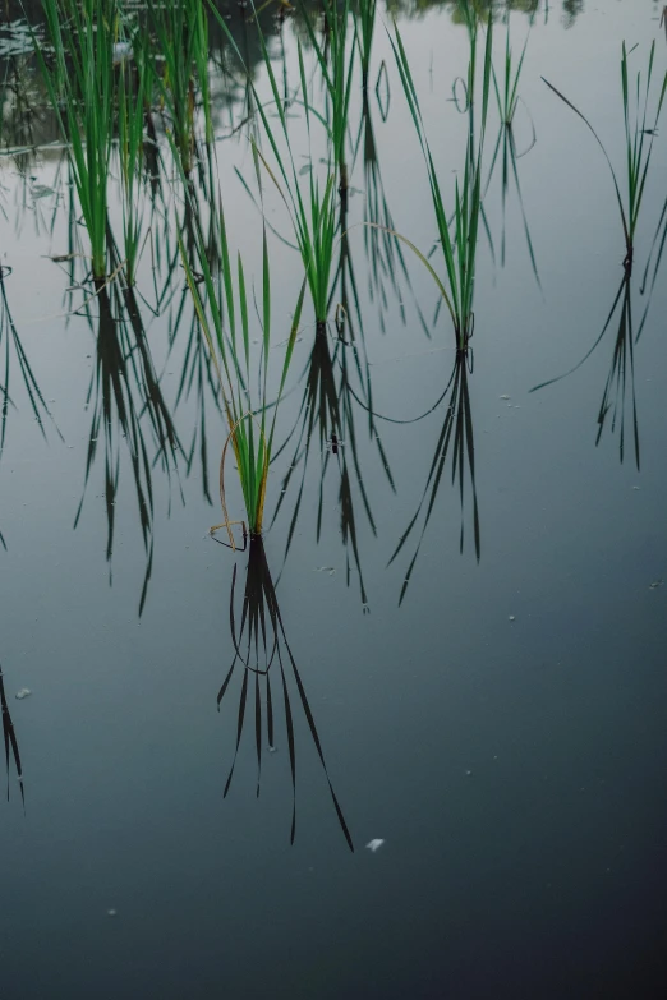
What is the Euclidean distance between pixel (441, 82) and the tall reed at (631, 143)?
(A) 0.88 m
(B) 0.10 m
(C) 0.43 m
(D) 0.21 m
(A) 0.88 m
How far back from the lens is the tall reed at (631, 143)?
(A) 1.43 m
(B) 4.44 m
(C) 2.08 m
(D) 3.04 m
(B) 4.44 m
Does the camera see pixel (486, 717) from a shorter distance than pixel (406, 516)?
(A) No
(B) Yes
(B) Yes
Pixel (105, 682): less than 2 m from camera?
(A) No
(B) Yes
(A) No
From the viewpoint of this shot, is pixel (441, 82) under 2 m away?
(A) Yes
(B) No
(B) No
